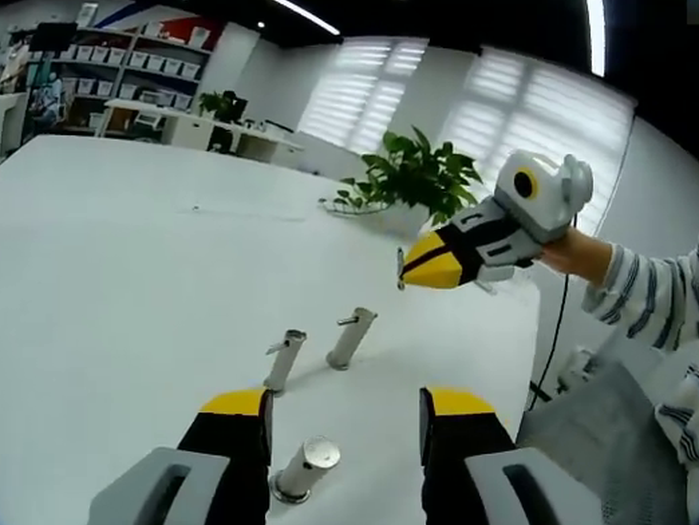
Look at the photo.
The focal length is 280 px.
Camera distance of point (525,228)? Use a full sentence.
From where the picture was taken, point (525,228) is about 22 cm away.

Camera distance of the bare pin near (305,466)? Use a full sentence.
From where the picture was taken, the bare pin near (305,466) is about 11 cm away.

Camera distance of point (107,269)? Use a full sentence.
From where the picture was taken, point (107,269) is about 22 cm away.

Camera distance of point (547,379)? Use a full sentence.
From where the picture was taken, point (547,379) is about 181 cm away.

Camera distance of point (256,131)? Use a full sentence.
From where the picture was taken, point (256,131) is about 306 cm away.

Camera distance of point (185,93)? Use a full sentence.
From where the picture was taken, point (185,93) is about 353 cm away.

